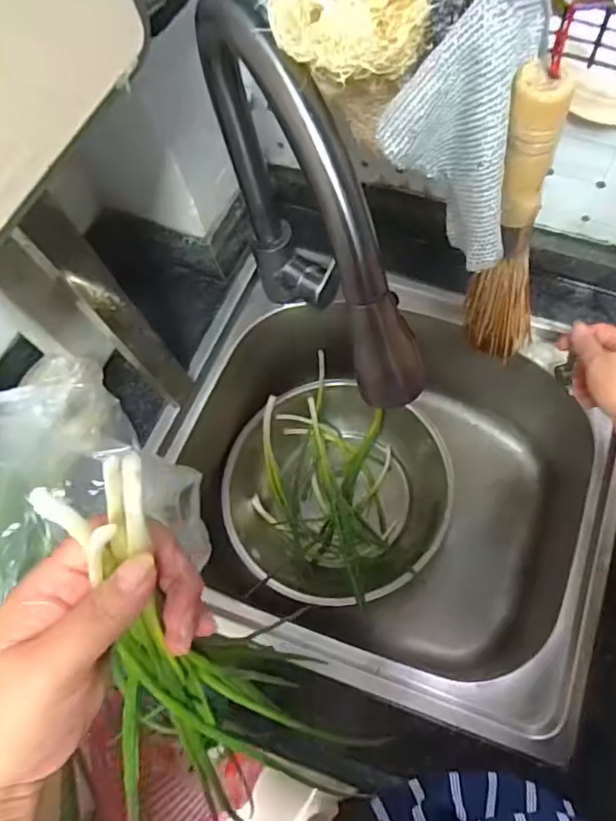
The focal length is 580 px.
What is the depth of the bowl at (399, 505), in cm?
71.5
